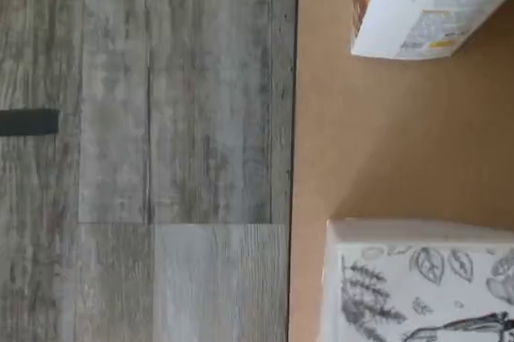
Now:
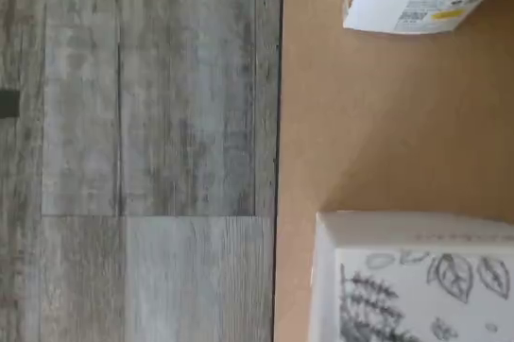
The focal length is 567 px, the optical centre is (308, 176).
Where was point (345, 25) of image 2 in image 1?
[352, 52]
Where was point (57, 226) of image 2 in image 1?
[92, 232]
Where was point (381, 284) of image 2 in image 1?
[373, 271]
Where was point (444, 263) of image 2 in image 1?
[422, 254]
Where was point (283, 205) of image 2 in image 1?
[297, 213]
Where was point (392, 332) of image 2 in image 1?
[382, 308]
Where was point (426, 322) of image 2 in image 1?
[408, 301]
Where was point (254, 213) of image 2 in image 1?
[270, 221]
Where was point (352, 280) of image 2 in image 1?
[351, 267]
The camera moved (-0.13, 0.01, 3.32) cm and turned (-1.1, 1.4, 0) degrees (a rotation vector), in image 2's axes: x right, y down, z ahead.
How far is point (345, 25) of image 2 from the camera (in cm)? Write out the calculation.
In image 1: (352, 52)
Lens distortion: small
With the camera's turn undone = (352, 52) rotated by (1.1, -1.4, 0) degrees = (338, 41)
Parallax in y = 41 − 25 = 16 px
Pixels from centre = 41 − 176 = -135 px
Depth = (focal length × move down − pixels from centre × move ahead) / parallax = (567 × 0.01 − (-135) × 3.32) / 16 = (5.67 − (-448.2)) / 16 = 453.87 / 16 = 28.4 cm
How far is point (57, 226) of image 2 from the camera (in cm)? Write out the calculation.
In image 1: (92, 232)
Lens distortion: small
With the camera's turn undone = (92, 232) rotated by (1.1, -1.4, 0) degrees = (76, 222)
Parallax in x = 76 − 57 = 19 px
Pixels from centre = 76 − 308 = -232 px
Depth = (focal length × move right − pixels from centre × move ahead) / parallax = (567 × (-0.13) − (-232) × 3.32) / 19 = (-73.71 − (-770.24)) / 19 = 696.53 / 19 = 36.7 cm
